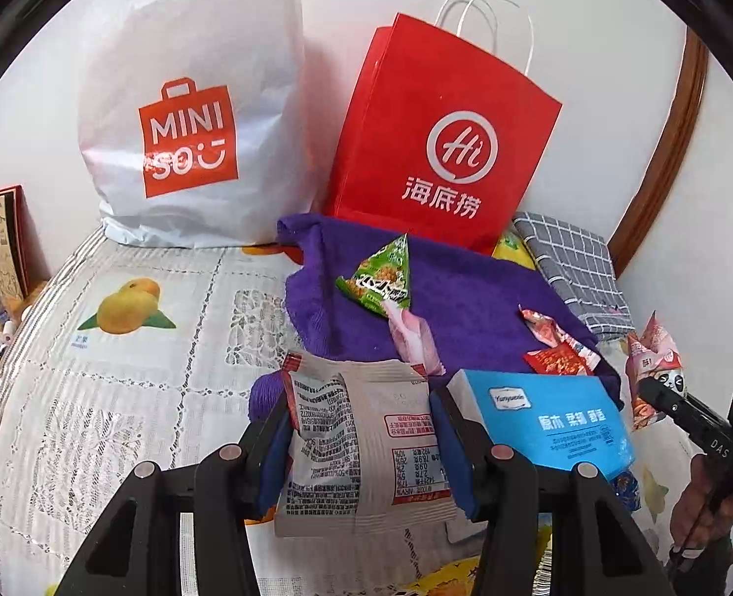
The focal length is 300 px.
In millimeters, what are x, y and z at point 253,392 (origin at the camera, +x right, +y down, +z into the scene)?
(-60, 49, 146)

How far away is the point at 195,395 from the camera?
0.153 m

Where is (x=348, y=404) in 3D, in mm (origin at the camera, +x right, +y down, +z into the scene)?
(-6, 35, 97)

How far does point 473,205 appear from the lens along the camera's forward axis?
332mm

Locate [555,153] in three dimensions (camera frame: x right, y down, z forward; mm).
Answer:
(327, -258, 409)

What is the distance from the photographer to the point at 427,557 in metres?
0.115

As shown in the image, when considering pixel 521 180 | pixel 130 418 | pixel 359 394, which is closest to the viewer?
pixel 359 394

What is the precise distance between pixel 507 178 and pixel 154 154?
1.218 feet

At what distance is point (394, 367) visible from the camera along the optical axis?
12.0 cm

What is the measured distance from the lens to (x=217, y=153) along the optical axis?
211 millimetres

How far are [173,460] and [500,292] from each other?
384mm

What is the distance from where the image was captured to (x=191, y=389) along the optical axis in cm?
15.5

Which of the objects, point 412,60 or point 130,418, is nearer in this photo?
point 130,418

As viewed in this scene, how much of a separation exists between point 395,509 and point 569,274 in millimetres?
494

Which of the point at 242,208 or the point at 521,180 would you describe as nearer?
the point at 242,208

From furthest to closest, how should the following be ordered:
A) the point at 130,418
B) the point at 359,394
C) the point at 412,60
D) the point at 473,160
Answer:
1. the point at 473,160
2. the point at 412,60
3. the point at 130,418
4. the point at 359,394

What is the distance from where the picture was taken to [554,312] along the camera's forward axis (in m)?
0.346

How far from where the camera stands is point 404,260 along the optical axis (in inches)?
9.84

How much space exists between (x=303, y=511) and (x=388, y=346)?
0.167m

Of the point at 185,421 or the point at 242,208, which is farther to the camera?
the point at 242,208

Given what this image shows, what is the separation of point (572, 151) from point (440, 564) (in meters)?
0.605

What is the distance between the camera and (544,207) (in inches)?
18.86

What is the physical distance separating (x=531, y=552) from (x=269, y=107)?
0.926 ft
